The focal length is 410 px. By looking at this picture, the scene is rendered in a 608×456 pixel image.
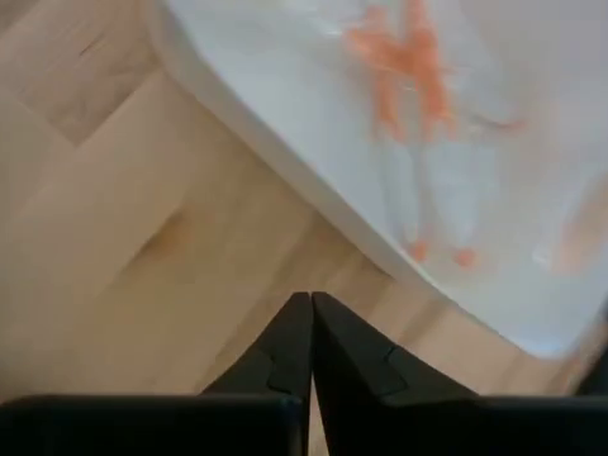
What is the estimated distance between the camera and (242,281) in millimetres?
189

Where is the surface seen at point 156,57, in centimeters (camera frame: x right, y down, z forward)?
(-6.0, -6.9, 16.3)

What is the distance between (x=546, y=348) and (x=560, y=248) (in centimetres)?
6.7

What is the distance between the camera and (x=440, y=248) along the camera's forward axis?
229mm

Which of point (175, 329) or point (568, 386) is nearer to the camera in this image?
point (175, 329)

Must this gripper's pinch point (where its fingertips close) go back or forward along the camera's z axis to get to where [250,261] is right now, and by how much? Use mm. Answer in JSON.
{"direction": "forward", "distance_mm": 79}

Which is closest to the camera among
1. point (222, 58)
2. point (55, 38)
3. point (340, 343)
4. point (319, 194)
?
point (340, 343)

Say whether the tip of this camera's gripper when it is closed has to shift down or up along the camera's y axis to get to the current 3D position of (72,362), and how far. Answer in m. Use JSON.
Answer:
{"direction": "down", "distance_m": 0.036}

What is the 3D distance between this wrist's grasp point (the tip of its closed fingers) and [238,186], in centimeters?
8.9

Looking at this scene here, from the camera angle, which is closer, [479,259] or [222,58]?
[222,58]

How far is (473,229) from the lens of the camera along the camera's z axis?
0.783ft

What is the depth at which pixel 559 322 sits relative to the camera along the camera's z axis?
0.281 metres

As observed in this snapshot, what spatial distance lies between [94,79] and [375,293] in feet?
0.539

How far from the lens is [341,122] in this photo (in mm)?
198

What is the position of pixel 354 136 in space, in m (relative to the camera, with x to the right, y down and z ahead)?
(0.024, -0.045, 0.202)

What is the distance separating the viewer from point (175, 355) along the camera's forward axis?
0.590 ft

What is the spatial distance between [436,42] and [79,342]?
218mm

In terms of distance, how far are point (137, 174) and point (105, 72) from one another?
0.041 m

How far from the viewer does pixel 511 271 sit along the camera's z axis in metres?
0.257

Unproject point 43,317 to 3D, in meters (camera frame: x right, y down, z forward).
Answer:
(-0.105, 0.036, 0.157)

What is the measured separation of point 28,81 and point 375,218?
0.162m

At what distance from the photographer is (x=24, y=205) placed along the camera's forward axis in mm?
150

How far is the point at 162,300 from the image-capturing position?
0.175 m

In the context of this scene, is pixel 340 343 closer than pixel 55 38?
Yes

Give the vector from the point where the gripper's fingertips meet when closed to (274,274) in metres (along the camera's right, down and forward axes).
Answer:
(-0.018, 0.002, 0.085)

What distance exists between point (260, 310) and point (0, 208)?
11.5 cm

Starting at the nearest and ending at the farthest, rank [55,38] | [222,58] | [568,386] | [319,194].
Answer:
1. [55,38]
2. [222,58]
3. [319,194]
4. [568,386]
